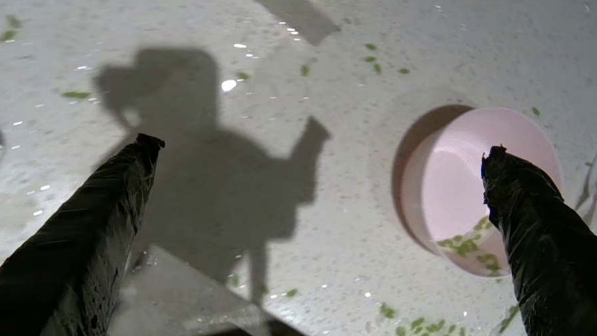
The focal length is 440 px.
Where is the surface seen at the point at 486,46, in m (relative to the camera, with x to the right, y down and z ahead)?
(0.176, -0.113, 0.426)

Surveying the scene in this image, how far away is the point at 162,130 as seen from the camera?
30.4 cm

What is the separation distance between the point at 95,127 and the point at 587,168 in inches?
18.14

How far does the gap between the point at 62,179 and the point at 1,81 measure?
0.236 ft

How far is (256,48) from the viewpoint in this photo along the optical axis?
1.096 feet

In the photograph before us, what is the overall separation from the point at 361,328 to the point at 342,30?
0.799ft

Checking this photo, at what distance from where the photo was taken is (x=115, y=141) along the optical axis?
0.291 m

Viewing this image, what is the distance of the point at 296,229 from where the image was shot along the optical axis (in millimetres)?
337

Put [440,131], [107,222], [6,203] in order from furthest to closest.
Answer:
[440,131] → [6,203] → [107,222]

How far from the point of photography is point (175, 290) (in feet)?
1.000

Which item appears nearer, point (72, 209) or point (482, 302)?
point (72, 209)

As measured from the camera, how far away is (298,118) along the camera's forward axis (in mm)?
345

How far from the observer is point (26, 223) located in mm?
268

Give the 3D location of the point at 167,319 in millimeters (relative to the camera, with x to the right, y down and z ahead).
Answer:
(-95, 110, 306)

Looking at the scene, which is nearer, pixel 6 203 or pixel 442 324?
pixel 6 203

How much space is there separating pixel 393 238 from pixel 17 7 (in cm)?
32.2

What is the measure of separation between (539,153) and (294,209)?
0.801 feet

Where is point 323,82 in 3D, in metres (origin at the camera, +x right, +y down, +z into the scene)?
(0.020, -0.068, 0.355)

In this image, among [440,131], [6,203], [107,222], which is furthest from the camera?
[440,131]

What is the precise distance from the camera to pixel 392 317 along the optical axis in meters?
0.364

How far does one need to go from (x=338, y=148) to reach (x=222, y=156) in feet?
0.314

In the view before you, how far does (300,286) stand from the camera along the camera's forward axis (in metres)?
0.335

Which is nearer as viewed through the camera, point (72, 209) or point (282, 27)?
point (72, 209)
